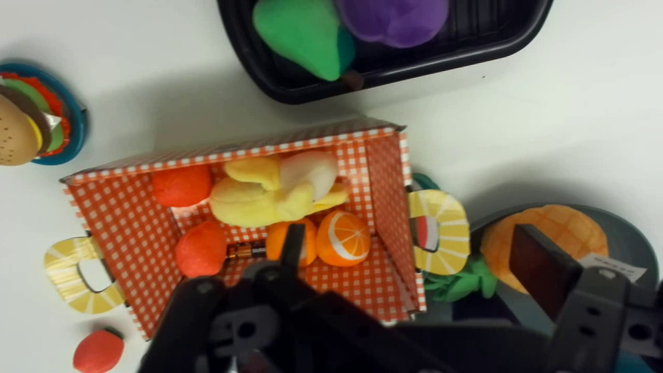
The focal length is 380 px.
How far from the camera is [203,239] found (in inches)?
14.72

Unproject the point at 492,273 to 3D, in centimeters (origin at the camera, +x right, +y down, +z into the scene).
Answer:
(15.4, 8.2, 36.7)

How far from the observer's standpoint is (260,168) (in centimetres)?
33.1

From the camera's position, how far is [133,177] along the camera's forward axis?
357 millimetres

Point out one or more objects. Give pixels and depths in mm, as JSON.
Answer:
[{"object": "soft-looking fruit", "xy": [248, 205], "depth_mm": 344}, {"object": "battery", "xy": [246, 251], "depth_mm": 418}]

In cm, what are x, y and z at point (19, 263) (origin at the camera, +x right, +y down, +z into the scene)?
(-38.3, 9.2, 46.3)

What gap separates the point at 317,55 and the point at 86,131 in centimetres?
25.7

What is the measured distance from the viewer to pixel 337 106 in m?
0.36

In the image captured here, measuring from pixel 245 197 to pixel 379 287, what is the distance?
154 mm

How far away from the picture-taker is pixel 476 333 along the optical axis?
0.305 feet

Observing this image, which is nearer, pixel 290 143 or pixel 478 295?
pixel 290 143

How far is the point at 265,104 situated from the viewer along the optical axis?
363 millimetres

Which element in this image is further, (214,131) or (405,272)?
(214,131)

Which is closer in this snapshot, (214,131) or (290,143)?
(290,143)

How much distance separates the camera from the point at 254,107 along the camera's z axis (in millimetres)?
365

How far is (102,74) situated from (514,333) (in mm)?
395

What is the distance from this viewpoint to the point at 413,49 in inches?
12.77

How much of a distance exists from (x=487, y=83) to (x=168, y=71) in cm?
29.5
